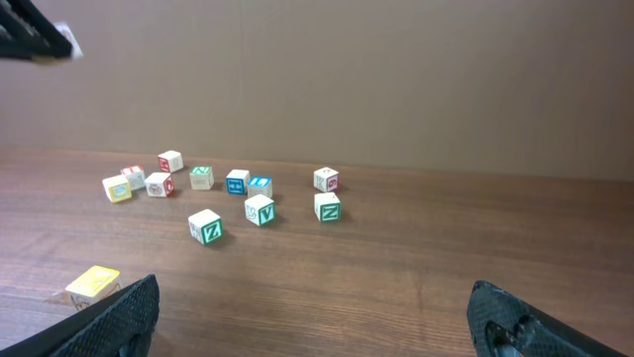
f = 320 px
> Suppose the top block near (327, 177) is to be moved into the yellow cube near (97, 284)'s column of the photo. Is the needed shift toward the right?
No.
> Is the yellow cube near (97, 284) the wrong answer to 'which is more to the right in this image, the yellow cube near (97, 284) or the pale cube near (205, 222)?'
Yes.
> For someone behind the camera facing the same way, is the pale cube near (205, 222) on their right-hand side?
No.
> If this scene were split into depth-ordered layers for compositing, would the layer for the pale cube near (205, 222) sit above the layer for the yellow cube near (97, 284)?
No.
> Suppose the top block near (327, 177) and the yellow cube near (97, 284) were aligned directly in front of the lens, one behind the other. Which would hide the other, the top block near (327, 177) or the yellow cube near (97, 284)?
The yellow cube.
